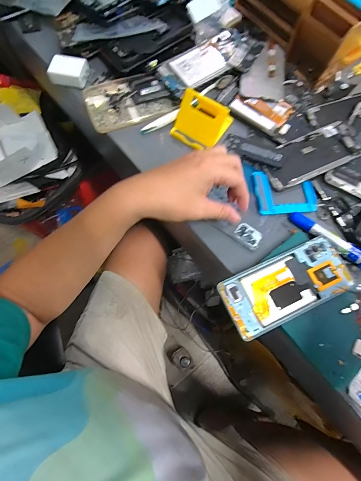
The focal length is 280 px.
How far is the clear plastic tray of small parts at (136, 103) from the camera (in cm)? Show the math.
Opposite edges: (88, 115), (169, 92)
Real size parallel to the image plane: about 13.4 cm
Apparent size = sqrt((169 - 88)^2 + (115 - 92)^2) = 84 px
Distance from the camera = focal length * real size / apparent size = 280 * 13.4 / 84 = 44.7 cm
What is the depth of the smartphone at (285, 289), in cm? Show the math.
Opposite edges: (230, 315), (340, 257)
Real size parallel to the image plane: about 15.5 cm
Apparent size = sqrt((340 - 230)^2 + (315 - 257)^2) = 124 px
Distance from the camera = focal length * real size / apparent size = 280 * 15.5 / 124 = 35.0 cm
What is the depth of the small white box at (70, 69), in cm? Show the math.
Opposite edges: (48, 67), (89, 75)
Real size parallel to the image plane: about 6.7 cm
Apparent size = sqrt((89 - 48)^2 + (75 - 67)^2) = 42 px
Distance from the camera = focal length * real size / apparent size = 280 * 6.7 / 42 = 44.7 cm
